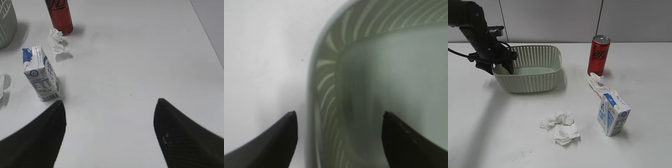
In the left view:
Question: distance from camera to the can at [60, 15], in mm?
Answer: 460 millimeters.

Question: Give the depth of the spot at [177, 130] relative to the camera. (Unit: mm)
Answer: Close to 87 millimeters.

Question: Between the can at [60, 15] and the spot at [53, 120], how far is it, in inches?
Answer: Just about 16.6 inches.

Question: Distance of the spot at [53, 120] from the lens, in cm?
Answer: It's 9.7 centimeters away.

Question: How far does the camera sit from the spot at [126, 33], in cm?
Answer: The depth is 50.5 centimeters.

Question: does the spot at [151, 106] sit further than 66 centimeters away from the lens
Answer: No.

